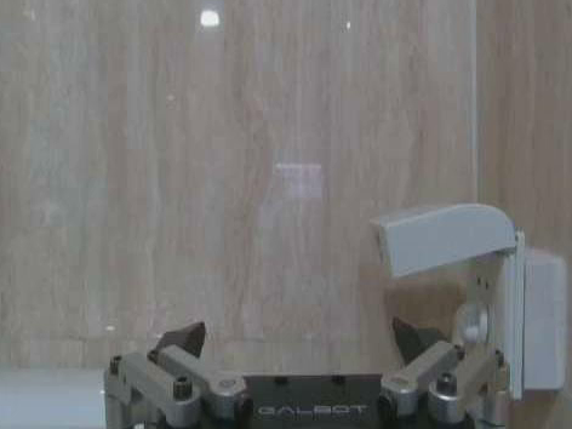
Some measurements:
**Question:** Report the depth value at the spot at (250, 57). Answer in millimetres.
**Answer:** 445 mm

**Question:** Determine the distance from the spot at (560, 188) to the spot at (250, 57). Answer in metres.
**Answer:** 0.325 m

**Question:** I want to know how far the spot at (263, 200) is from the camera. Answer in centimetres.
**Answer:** 45.2 cm

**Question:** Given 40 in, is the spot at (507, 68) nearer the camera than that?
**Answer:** Yes

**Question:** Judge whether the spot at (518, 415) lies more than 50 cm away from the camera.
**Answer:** No

